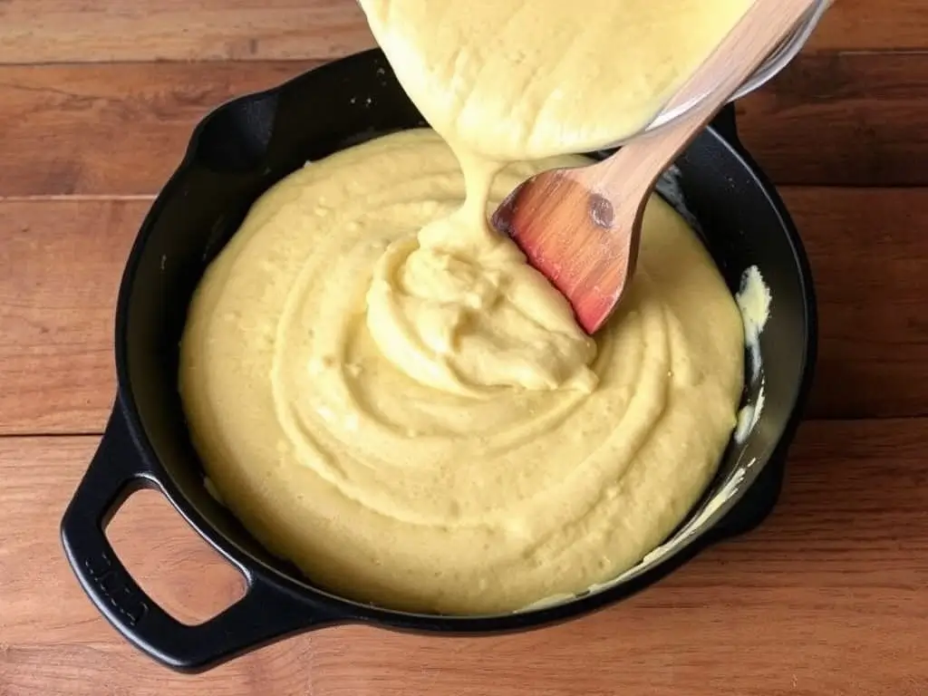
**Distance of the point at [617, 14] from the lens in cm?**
52.7cm.

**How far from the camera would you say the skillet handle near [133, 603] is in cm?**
49.9cm.

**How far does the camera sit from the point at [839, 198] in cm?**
67.0cm.

